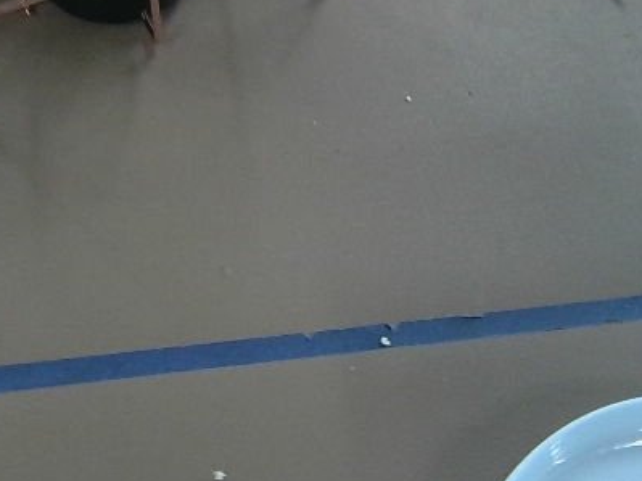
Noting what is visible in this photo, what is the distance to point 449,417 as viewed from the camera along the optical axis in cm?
27.7

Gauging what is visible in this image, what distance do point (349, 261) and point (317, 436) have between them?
0.069 metres

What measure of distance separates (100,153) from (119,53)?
0.049 m

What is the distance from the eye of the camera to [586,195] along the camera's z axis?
0.322 meters

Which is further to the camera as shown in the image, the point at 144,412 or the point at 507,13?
the point at 507,13

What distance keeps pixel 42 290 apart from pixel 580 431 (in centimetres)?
19.8

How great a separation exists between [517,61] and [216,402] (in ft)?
0.664

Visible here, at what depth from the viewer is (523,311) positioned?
29.7 cm

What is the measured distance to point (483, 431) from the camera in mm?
277

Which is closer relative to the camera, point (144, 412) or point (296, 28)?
point (144, 412)

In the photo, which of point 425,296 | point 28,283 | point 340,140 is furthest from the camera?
point 340,140

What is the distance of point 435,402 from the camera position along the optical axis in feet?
0.911

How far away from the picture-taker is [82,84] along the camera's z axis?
307mm

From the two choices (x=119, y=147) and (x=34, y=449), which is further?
(x=119, y=147)

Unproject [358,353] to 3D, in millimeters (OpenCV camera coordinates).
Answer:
(14, 42, 281)

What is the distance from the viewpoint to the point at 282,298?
285 millimetres

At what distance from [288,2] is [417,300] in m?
0.148

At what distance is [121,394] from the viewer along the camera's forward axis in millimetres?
262

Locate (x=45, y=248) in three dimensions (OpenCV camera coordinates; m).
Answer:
(-0.105, 0.003, 0.278)

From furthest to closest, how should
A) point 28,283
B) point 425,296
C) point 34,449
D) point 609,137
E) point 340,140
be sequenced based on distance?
1. point 609,137
2. point 340,140
3. point 425,296
4. point 28,283
5. point 34,449

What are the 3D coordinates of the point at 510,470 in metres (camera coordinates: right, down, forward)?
(0.067, 0.082, 0.273)

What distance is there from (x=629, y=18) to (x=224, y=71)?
0.194 m

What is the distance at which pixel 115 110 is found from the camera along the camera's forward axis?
0.305 m
